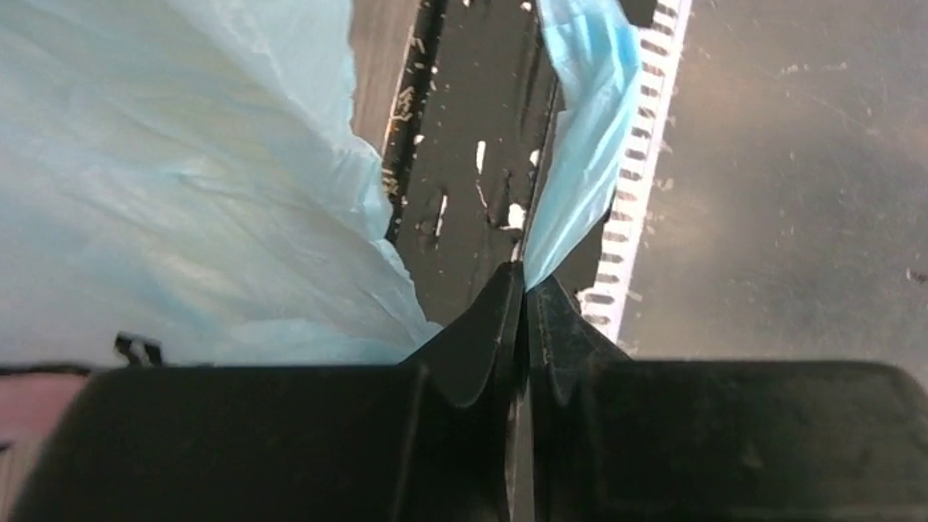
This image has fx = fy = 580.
Q1. How much further along its pointing direction must the tool tip go to reach the level of the light-blue plastic bag @ <168, 123>?
A1. Estimated 3.1 inches.

Q2. Give the horizontal offset in the image from the fingertips to the light-blue plastic bag @ <168, 123>.
A2. Something like 5.2 inches left.

